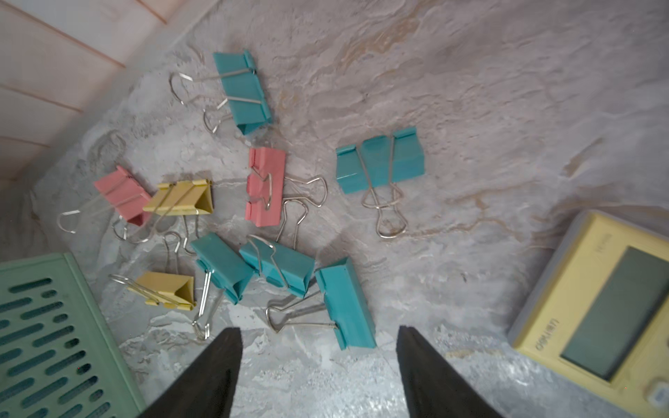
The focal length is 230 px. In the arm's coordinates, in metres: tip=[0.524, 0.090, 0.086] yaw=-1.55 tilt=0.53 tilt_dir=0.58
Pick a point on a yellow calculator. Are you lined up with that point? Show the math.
Yellow calculator: pixel (596, 310)
Going straight down, the gripper lands at: (349, 289)
Gap right in the image ≈ 0.123 m
Gap up in the image ≈ 0.001 m
Image right, in the arm's axes = (cos(yaw), sin(yaw)) = (cos(-1.55), sin(-1.55)) = (0.021, -1.000)
Image up, in the arm's axes = (-sin(yaw), cos(yaw)) = (1.000, 0.021)
Move = gap right × image right + gap up × image up = 0.123 × (0.021, -1.000) + 0.001 × (1.000, 0.021) = (0.004, -0.123) m
Goal = tip + move = (0.524, 0.090) + (0.004, -0.123) = (0.528, -0.033) m
Length of the move = √(0.004² + (-0.123)²) = 0.123 m
Lined up (within 0.02 m)? 0.123 ≥ 0.02, so no
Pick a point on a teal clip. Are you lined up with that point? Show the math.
Teal clip: pixel (345, 303)
Going straight down, the gripper lands at: (349, 289)
Gap right in the image ≈ -0.003 m
Gap up in the image ≈ -0.010 m
Image right, in the arm's axes = (cos(yaw), sin(yaw)) = (cos(-1.55), sin(-1.55)) = (0.021, -1.000)
Image up, in the arm's axes = (-sin(yaw), cos(yaw)) = (1.000, 0.021)
Move = gap right × image right + gap up × image up = -0.003 × (0.021, -1.000) + (-0.010) × (1.000, 0.021) = (-0.010, 0.003) m
Goal = tip + move = (0.524, 0.090) + (-0.010, 0.003) = (0.514, 0.093) m
Length of the move = √((-0.010)² + 0.003²) = 0.010 m
Lined up (within 0.02 m)? 0.010 < 0.02, so yes
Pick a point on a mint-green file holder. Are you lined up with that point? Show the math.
Mint-green file holder: pixel (47, 326)
Going straight down, the gripper lands at: (349, 289)
Gap right in the image ≈ -0.258 m
Gap up in the image ≈ -0.051 m
Image right, in the arm's axes = (cos(yaw), sin(yaw)) = (cos(-1.55), sin(-1.55)) = (0.021, -1.000)
Image up, in the arm's axes = (-sin(yaw), cos(yaw)) = (1.000, 0.021)
Move = gap right × image right + gap up × image up = -0.258 × (0.021, -1.000) + (-0.051) × (1.000, 0.021) = (-0.056, 0.257) m
Goal = tip + move = (0.524, 0.090) + (-0.056, 0.257) = (0.468, 0.347) m
Length of the move = √((-0.056)² + 0.257²) = 0.263 m
Lined up (within 0.02 m)? 0.263 ≥ 0.02, so no
